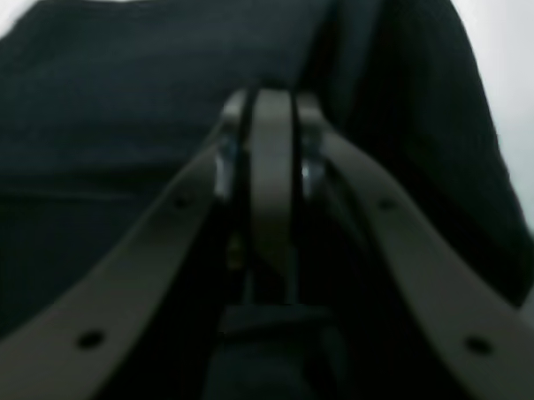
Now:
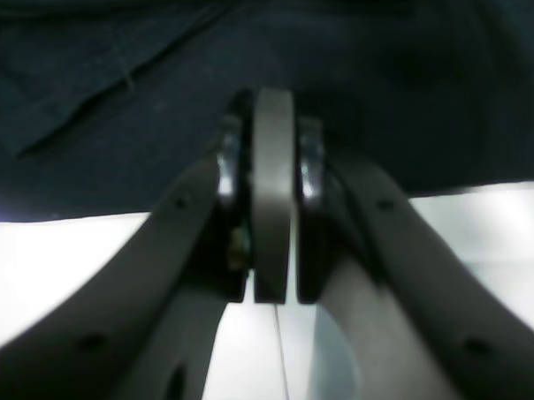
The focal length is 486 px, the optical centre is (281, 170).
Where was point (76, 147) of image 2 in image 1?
hidden
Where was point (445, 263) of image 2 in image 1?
on the gripper
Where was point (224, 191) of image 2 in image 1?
on the gripper
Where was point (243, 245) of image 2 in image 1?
on the gripper
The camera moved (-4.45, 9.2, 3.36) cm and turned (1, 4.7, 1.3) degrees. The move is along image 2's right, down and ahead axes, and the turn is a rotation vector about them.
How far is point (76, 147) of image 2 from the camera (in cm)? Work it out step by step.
Match in image 1: hidden, so can't triangulate
Depth: about 18.9 cm
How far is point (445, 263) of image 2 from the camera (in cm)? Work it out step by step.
Match in image 1: it moves with the camera, so can't triangulate
Depth: about 7.2 cm
